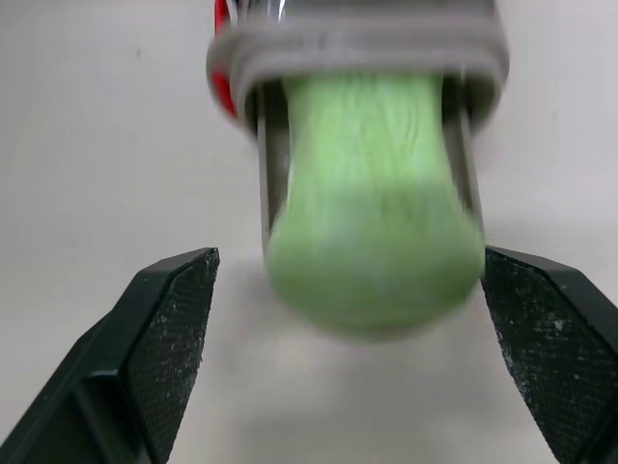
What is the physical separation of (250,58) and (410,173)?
49 millimetres

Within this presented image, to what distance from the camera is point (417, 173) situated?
0.283 feet

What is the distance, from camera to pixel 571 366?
2.56 inches

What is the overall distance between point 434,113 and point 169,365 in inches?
3.20

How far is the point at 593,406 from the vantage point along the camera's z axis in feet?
0.198

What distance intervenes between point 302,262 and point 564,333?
5.1 centimetres

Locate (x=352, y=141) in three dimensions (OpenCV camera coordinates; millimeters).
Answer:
(10, -21, 88)

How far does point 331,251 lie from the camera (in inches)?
3.23

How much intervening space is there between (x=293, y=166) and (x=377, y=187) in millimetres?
22

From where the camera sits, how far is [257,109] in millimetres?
111

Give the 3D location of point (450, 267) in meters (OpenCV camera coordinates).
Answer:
(0.031, 0.007, 0.083)

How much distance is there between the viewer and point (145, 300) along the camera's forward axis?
6.7cm

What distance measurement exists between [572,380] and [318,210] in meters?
0.057

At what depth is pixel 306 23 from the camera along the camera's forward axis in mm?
91

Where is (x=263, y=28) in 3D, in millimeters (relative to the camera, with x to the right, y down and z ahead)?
(-12, -50, 93)

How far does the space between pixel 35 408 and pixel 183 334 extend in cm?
2.7

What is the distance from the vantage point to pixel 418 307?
82 mm

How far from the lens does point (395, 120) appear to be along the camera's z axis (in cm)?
8.9
